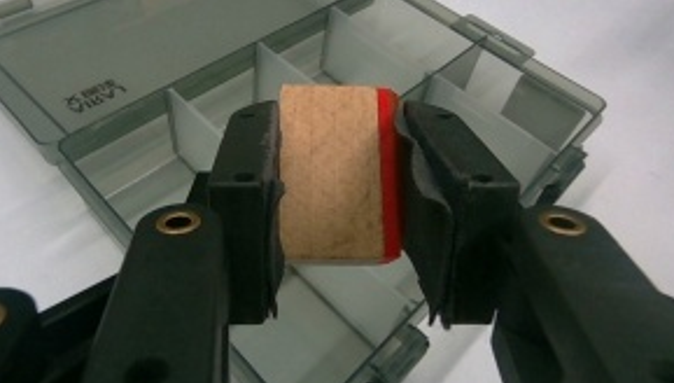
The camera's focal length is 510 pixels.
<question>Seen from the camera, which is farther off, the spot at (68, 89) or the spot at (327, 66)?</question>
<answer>the spot at (327, 66)</answer>
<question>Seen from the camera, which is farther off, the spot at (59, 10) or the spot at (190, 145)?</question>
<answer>the spot at (59, 10)</answer>
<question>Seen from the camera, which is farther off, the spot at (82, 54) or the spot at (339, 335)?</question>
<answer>the spot at (82, 54)</answer>
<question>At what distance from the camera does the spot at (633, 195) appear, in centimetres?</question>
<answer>26.1 cm</answer>
